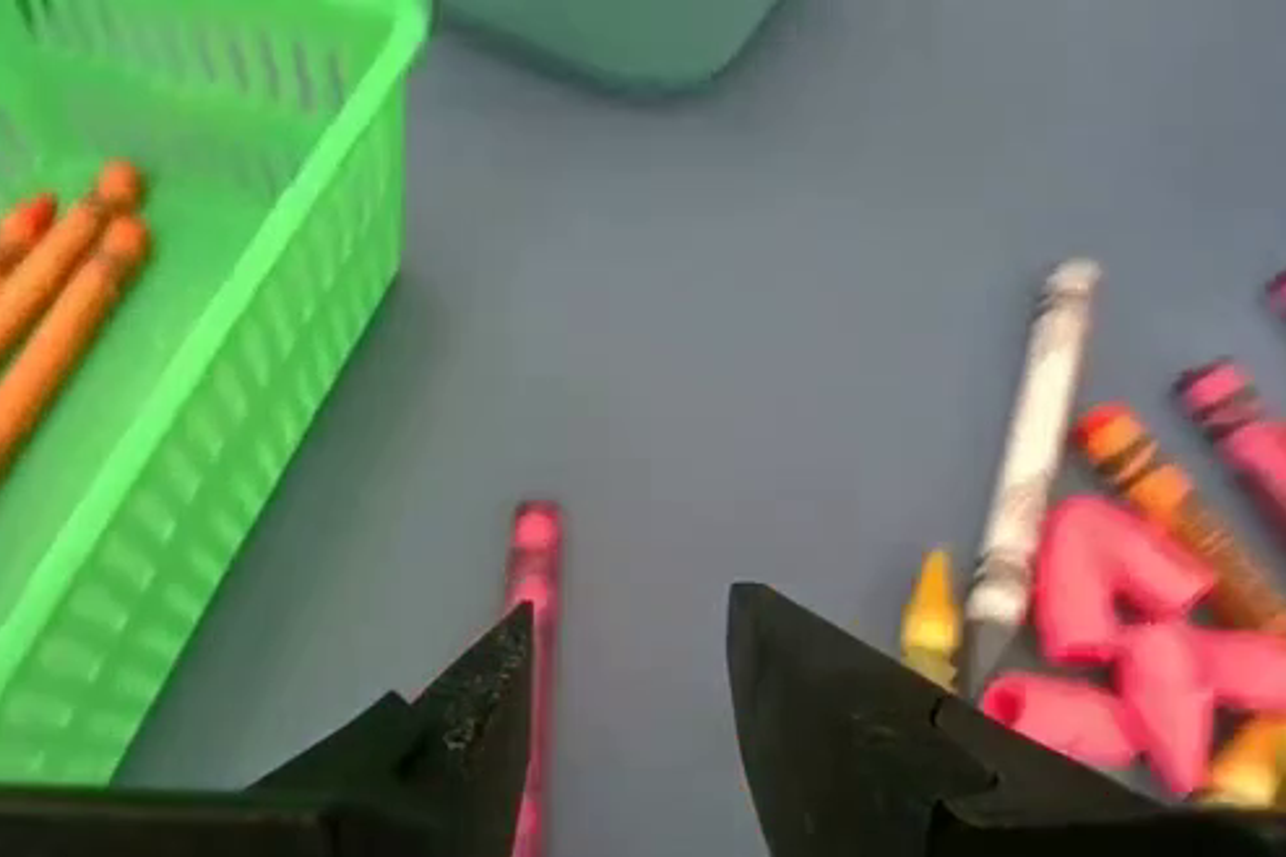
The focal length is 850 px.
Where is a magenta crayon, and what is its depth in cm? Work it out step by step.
Location: (1060, 712)
Edge pixels: (992, 681), (1139, 747)
Size in the image = √((1139 - 992)² + (747 - 681)²) = 161 px
Physical size ≈ 2.4 cm
Depth = focal length · physical size / size in the image = 850 · 2.4 / 161 = 12.7 cm
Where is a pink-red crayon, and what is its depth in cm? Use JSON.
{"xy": [534, 550], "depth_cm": 14.8}
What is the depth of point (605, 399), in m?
0.167
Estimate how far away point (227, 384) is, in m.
0.120
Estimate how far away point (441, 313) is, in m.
0.177
